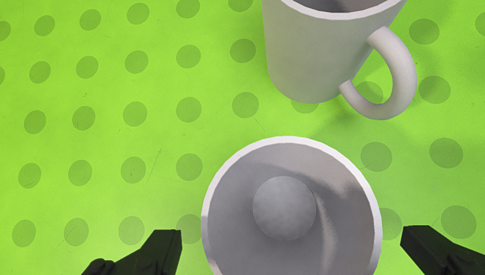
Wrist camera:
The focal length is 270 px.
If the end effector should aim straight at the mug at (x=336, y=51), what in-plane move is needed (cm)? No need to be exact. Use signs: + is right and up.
3, 7

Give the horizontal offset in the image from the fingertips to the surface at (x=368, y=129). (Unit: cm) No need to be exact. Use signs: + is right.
8

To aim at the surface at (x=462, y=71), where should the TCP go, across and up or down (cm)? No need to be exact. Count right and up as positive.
15, 6

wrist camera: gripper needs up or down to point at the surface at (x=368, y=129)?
up

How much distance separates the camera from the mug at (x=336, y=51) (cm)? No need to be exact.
13

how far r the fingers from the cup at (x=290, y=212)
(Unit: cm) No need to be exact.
9

